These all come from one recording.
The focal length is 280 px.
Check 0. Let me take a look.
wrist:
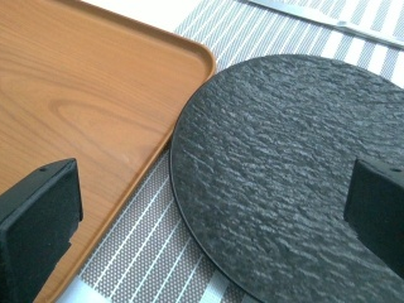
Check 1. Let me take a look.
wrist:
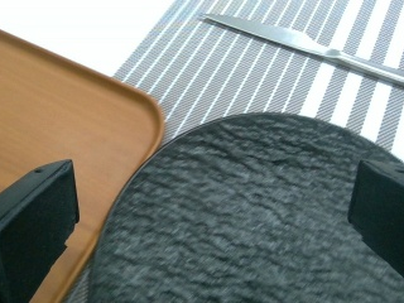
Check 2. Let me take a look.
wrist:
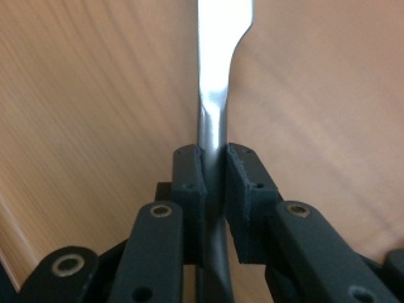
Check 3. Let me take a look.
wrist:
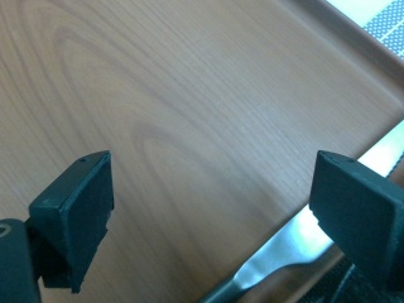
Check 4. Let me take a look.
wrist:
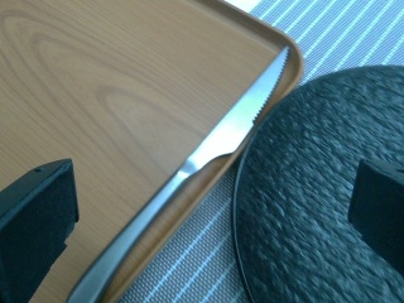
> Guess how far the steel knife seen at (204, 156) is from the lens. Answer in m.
0.185 metres or so.
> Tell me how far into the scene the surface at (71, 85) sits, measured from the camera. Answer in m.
About 0.213 metres from the camera.
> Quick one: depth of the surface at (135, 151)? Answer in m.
About 0.191 metres.
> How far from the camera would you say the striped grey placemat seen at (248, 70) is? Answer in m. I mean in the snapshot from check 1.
The depth is 0.233 metres.
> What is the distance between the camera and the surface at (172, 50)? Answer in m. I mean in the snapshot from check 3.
Maybe 0.166 metres.
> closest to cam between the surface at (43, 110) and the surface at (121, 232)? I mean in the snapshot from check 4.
The surface at (121, 232), by the look of it.
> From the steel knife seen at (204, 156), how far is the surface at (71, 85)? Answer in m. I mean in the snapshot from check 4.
I get 0.123 metres.
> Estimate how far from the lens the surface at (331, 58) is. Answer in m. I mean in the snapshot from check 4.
It's 0.223 metres away.
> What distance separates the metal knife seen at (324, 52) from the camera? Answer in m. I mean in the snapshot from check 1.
0.236 metres.
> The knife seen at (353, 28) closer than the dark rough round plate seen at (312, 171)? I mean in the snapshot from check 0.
no
